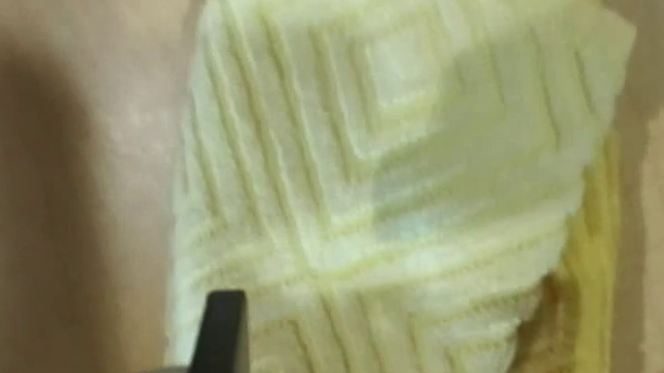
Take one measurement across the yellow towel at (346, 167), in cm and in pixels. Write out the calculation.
Physical size ≈ 10.3 cm
Edges: (188, 112), (564, 243)
Size in the image = √((564 − 188)² + (243 − 112)²) = 398 px
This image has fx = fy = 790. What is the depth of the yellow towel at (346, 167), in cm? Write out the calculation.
Distance = focal length × physical size / size in the image = 790 × 10.3 / 398 = 20.4 cm
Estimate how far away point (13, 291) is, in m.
0.282
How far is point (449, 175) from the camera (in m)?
0.190
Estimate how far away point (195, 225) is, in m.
0.218
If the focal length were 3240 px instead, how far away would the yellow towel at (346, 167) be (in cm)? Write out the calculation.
Distance = focal length × physical size / size in the image = 3240 × 10.3 / 398 = 83.8 cm
